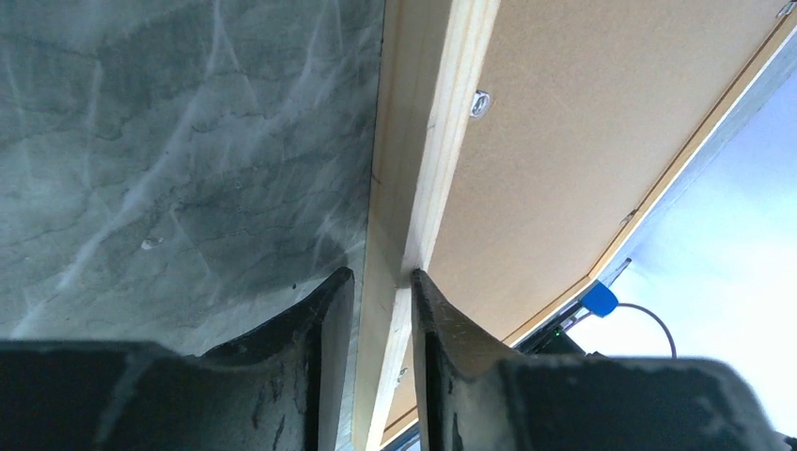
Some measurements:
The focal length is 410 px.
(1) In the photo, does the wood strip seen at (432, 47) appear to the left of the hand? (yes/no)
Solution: No
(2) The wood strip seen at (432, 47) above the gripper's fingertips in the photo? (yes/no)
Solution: Yes
